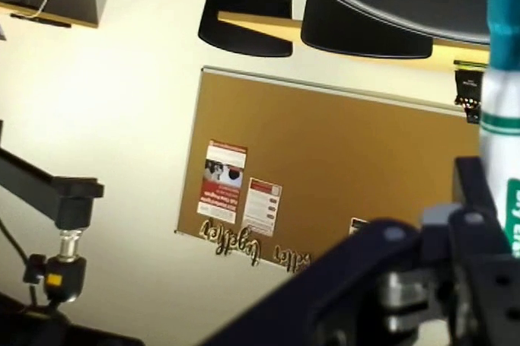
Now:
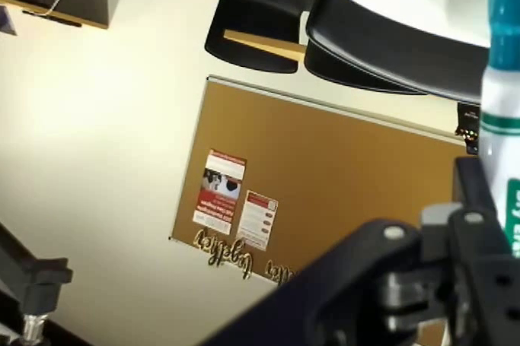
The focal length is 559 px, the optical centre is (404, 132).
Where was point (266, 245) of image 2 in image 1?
[272, 230]
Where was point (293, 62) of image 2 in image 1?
[288, 43]
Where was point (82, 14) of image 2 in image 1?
[71, 14]
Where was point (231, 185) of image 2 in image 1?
[233, 174]
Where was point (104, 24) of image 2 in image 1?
[94, 23]
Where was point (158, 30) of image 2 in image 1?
[149, 25]
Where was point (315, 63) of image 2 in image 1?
[312, 33]
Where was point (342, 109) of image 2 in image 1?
[340, 90]
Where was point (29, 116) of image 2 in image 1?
[25, 121]
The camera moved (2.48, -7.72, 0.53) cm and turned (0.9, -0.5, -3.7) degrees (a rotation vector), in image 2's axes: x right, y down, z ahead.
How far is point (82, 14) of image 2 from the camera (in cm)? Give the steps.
In image 1: (71, 14)
Lens distortion: small
Corrected for the turn = (71, 14) rotated by (-0.9, 0.5, 3.7) degrees = (87, 3)
Parallax in y = 3 − 14 = -11 px
Pixels from centre = 3 − 132 = -129 px
Depth = (focal length × move down − pixels from centre × move ahead) / parallax = (559 × (-7.72) − (-129) × 0.53) / (-11) = (-4315.48 − (-68.37)) / (-11) = -4247.11 / (-11) = 386.1 cm
